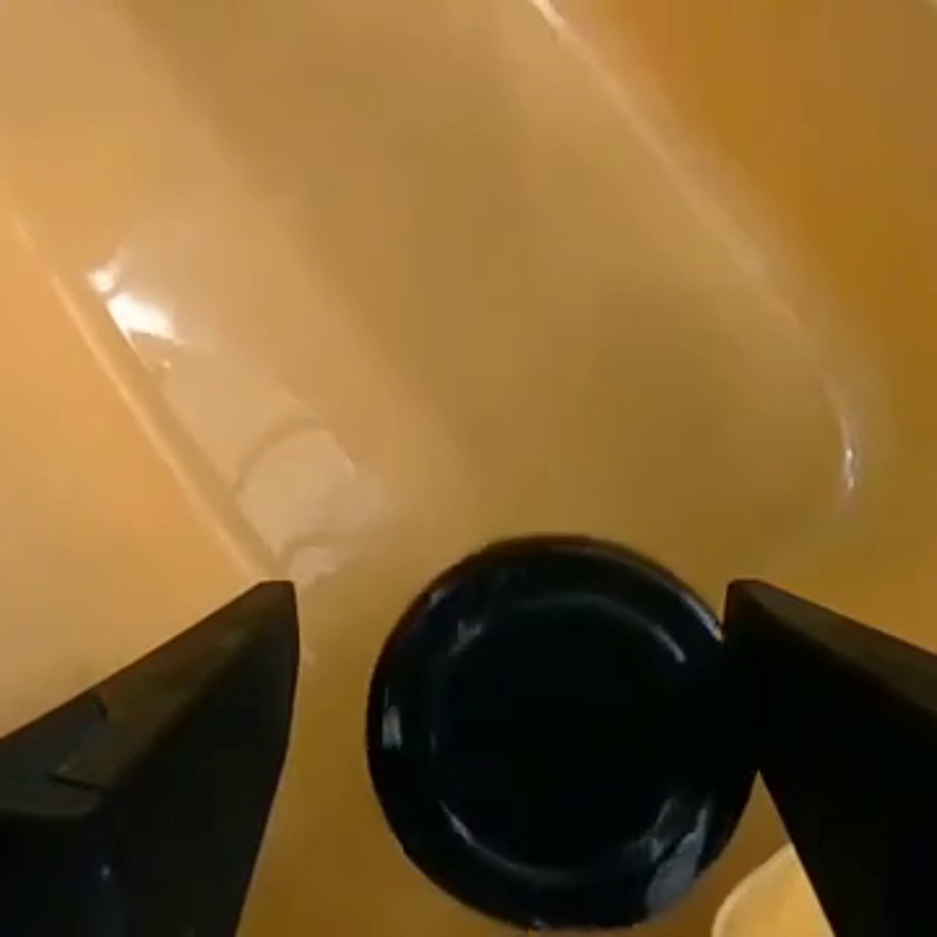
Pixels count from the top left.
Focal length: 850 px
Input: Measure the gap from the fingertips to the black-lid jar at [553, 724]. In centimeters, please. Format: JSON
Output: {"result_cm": 1.6}
